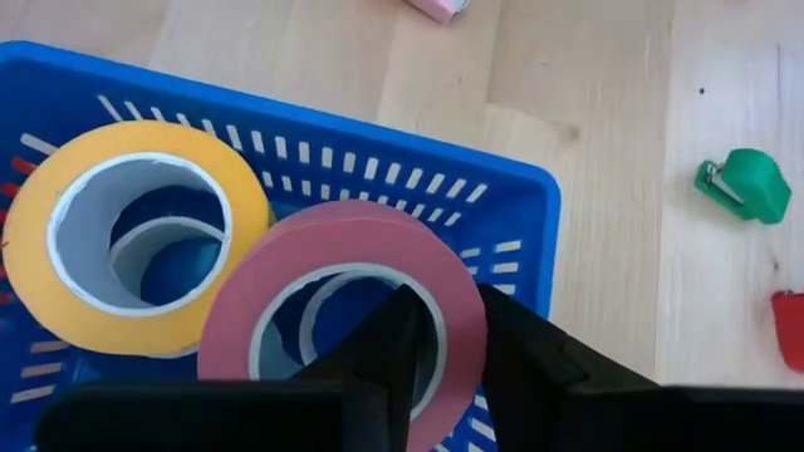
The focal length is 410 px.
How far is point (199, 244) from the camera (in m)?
0.15
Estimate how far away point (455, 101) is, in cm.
18.3
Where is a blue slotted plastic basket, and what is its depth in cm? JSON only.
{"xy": [528, 206], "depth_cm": 12.7}
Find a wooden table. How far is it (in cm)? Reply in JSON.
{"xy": [603, 87], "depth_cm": 20.1}
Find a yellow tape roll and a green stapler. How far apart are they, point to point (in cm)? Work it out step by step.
Yellow tape roll: pixel (132, 245), depth ≈ 12.6 cm
Green stapler: pixel (748, 186), depth ≈ 18.5 cm
Offset across the image ≈ 24.5 cm
Depth offset = 18.5 - 12.6 = 5.9 cm
Straight-line distance = √(offset across the image² + depth offset²) = √(24.5² + 5.9²) = 25.2 cm
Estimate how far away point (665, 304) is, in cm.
18.6
